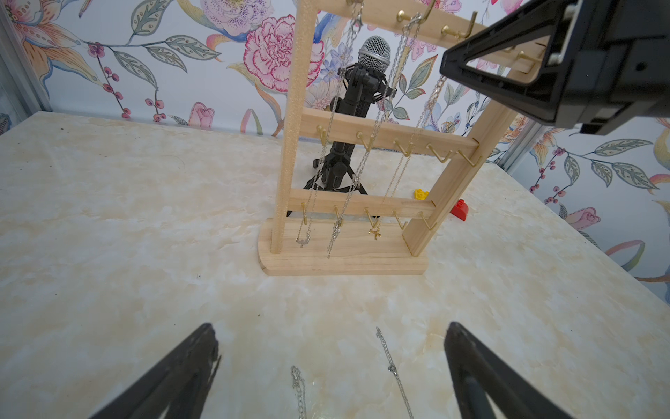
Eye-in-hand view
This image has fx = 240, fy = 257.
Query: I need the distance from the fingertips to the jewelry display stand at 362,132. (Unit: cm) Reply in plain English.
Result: Approximately 17.6 centimeters.
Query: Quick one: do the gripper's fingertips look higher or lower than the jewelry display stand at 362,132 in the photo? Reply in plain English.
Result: In the photo, the gripper's fingertips appear lower than the jewelry display stand at 362,132.
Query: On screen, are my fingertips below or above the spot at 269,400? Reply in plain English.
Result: In the image, the fingertips are above the spot at 269,400.
